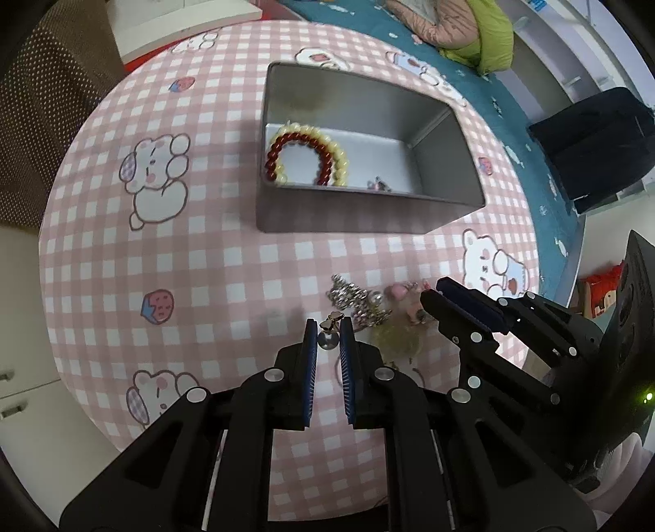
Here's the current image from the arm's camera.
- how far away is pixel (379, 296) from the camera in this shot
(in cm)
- 18.0 cm
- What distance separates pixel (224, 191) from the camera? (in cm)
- 16.0 cm
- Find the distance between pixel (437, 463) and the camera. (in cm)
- 4.1 cm
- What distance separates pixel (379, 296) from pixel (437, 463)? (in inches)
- 5.6 in
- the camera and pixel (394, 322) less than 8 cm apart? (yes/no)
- no
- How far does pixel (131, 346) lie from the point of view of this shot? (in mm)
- 123 mm
